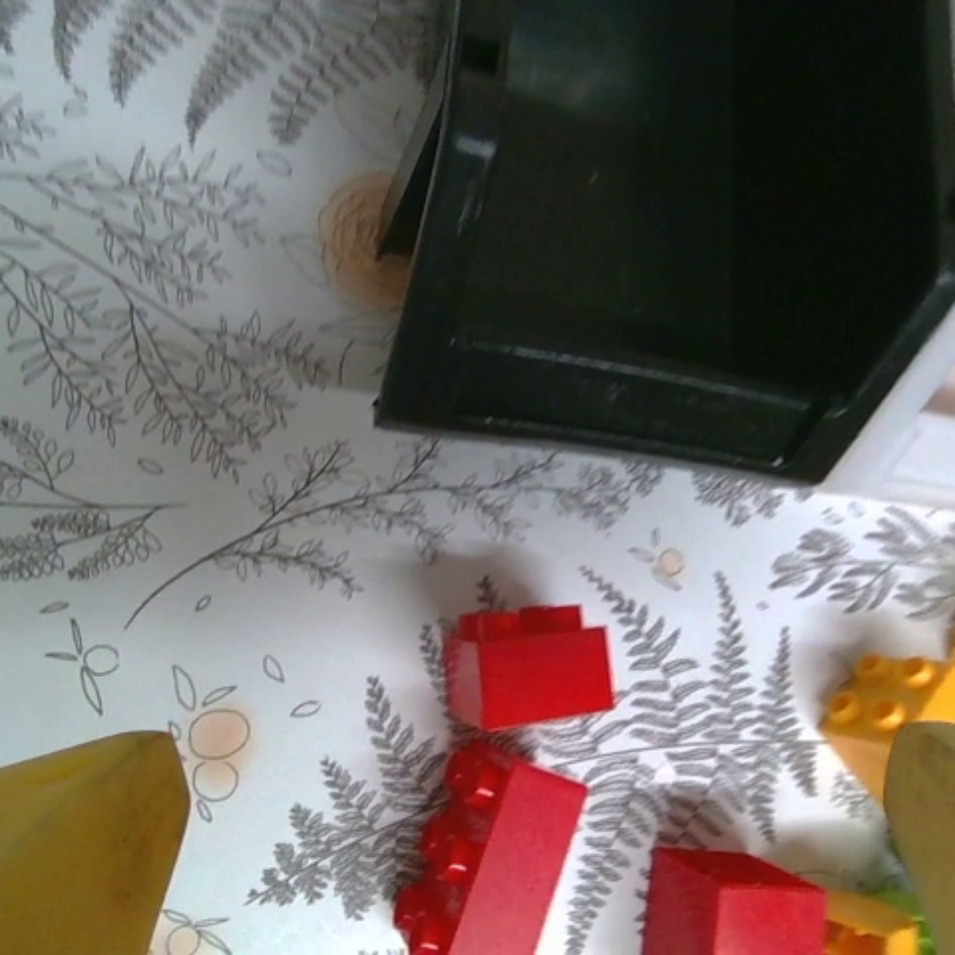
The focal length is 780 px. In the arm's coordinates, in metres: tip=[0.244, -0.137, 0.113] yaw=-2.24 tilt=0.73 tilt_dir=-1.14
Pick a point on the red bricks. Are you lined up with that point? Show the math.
Red bricks: pixel (526, 667)
Going straight down, the gripper lands at: (376, 695)
Offset right in the image: about 0.026 m
Offset up in the image: about 0.007 m
Image right, in the arm's axes = (cos(yaw), sin(yaw)) = (cos(-2.24), sin(-2.24)) = (-0.620, -0.784)
Image up, in the arm's axes = (-sin(yaw), cos(yaw)) = (0.784, -0.620)
Move = offset right * image right + offset up * image up = 0.026 * (-0.620, -0.784) + 0.007 * (0.784, -0.620) = (-0.011, -0.025) m
Target = tip + move = (0.244, -0.137) + (-0.011, -0.025) = (0.233, -0.162) m
Length of the move = sqrt((-0.011)^2 + (-0.025)^2) = 0.027 m
Lined up (within 0.02 m)? 0.027 >= 0.02, so no
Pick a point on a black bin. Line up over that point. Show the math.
Black bin: pixel (675, 219)
Going straight down, the gripper lands at: (376, 695)
Offset right in the image: about 0.087 m
Offset up in the image: about 0.138 m
Image right, in the arm's axes = (cos(yaw), sin(yaw)) = (cos(-2.24), sin(-2.24)) = (-0.620, -0.784)
Image up, in the arm's axes = (-sin(yaw), cos(yaw)) = (0.784, -0.620)
Move = offset right * image right + offset up * image up = 0.087 * (-0.620, -0.784) + 0.138 * (0.784, -0.620) = (0.054, -0.154) m
Target = tip + move = (0.244, -0.137) + (0.054, -0.154) = (0.298, -0.291) m
Length of the move = sqrt(0.054^2 + (-0.154)^2) = 0.163 m
Lined up before the move (within 0.02 m)? 0.163 >= 0.02, so no
